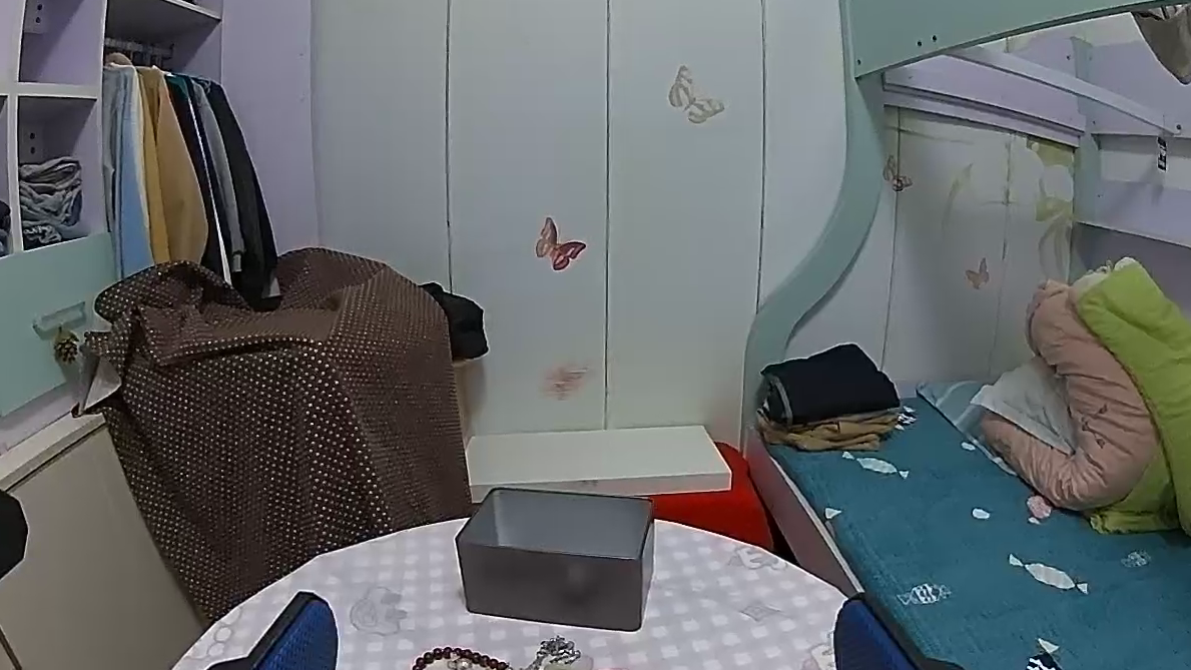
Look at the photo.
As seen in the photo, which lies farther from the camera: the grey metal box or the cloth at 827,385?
cloth
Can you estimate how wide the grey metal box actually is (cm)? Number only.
14.6
